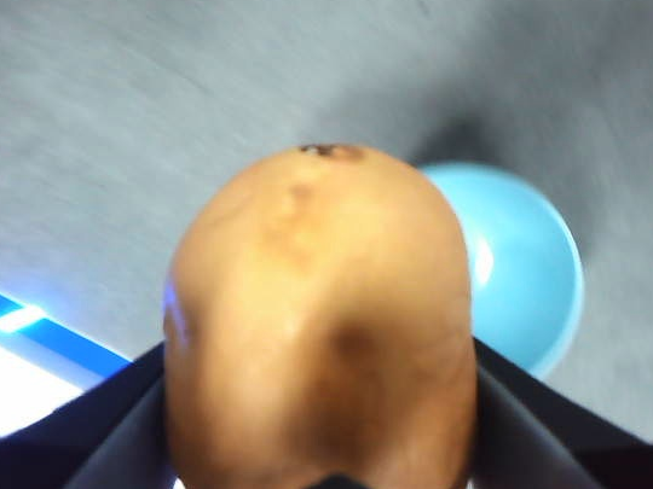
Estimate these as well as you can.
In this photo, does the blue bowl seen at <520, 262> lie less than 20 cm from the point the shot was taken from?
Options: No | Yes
No

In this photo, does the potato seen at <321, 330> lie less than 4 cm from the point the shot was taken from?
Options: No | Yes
No

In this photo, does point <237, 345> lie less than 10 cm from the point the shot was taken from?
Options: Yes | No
Yes

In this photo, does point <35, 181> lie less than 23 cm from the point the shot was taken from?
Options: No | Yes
No

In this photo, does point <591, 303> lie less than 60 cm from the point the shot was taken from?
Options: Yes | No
Yes

